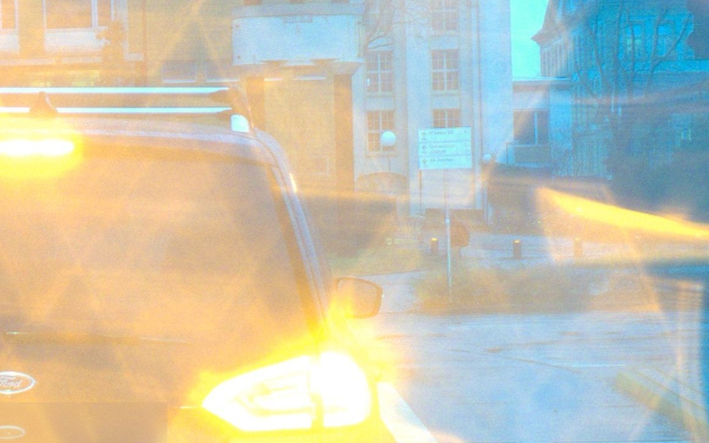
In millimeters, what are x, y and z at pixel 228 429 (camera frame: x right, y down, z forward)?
(-288, 473, 4776)

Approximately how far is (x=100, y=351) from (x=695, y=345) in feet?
27.3

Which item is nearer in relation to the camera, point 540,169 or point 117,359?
point 117,359

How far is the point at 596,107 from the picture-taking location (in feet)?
41.6

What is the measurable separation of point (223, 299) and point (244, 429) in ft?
0.98

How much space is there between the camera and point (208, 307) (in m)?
4.75

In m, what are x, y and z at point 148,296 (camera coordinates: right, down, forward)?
(-0.47, 0.17, 4.76)

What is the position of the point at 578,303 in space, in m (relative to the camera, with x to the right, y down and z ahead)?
(1.35, 0.49, 12.74)

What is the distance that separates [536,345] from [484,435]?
628 mm

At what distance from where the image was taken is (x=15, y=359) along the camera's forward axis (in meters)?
4.67

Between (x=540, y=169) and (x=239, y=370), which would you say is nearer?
(x=239, y=370)

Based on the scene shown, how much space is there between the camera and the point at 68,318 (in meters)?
4.73

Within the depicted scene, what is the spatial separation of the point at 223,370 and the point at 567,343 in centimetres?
806

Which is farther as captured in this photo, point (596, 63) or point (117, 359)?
point (596, 63)

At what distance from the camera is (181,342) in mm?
4727

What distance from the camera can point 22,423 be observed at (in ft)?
15.4

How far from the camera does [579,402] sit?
41.7 feet

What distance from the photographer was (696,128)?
12.6 m

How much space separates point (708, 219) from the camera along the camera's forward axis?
41.5 ft

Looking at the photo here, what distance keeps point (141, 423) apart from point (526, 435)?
812 centimetres

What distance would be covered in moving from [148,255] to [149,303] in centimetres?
11
